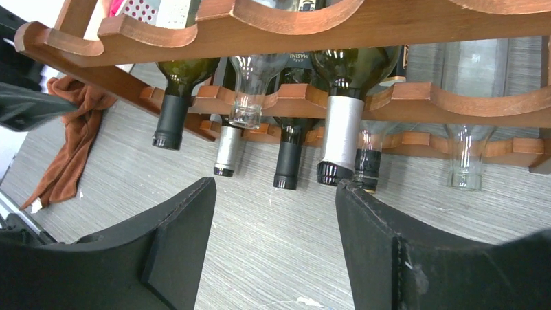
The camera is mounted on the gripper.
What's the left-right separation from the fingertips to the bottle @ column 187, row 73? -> Left: 0.095m
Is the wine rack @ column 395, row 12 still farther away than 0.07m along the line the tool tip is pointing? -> No
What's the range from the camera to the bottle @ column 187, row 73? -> 0.318m
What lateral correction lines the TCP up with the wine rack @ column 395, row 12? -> Right: 0.055m
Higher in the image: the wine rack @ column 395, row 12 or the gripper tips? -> The wine rack @ column 395, row 12
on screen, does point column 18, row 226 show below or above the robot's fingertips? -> Below
